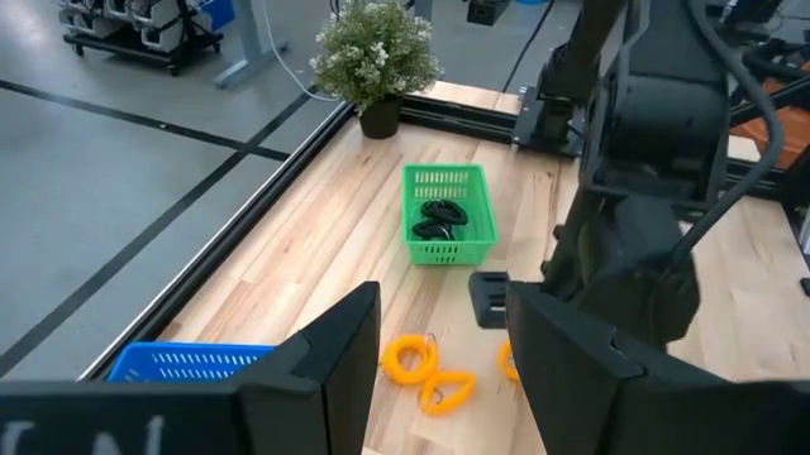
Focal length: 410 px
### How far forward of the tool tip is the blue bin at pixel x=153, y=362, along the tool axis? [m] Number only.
0.227

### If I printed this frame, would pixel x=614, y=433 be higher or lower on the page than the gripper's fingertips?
Lower.

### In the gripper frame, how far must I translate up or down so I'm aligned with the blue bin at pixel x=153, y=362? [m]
0.197 down

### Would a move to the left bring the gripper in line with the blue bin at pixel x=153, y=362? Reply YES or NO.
YES.

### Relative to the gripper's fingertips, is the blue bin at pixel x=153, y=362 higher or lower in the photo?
Lower.

